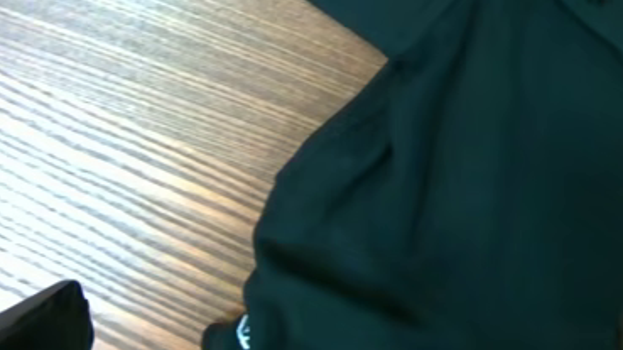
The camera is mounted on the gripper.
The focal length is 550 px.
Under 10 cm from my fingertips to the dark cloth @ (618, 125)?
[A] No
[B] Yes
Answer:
[A] No
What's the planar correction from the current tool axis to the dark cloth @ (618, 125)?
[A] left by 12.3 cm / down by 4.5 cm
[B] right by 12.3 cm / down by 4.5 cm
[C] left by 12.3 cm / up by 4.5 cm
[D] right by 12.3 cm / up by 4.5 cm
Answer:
[B] right by 12.3 cm / down by 4.5 cm
